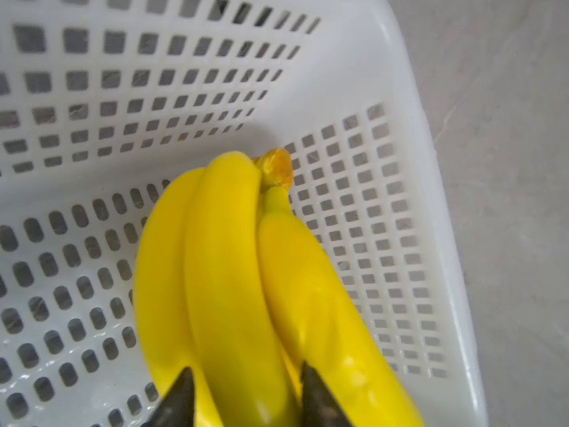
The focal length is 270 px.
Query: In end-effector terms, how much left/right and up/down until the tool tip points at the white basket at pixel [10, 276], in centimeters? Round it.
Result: left 10 cm and up 2 cm
